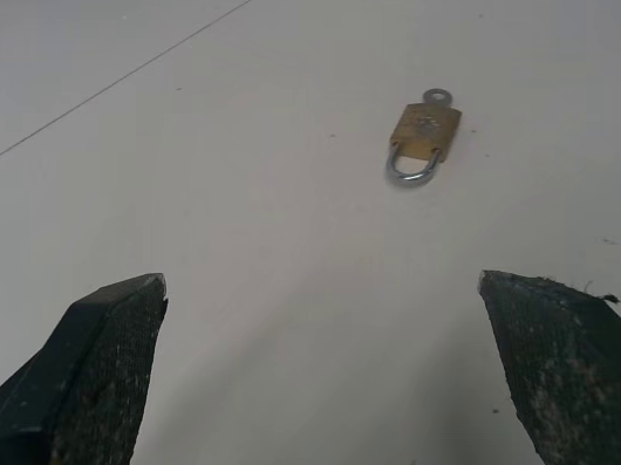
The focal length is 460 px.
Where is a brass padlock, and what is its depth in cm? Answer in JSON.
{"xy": [428, 127], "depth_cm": 19.1}
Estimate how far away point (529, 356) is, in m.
0.08
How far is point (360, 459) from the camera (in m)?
0.13
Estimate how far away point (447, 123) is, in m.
0.19
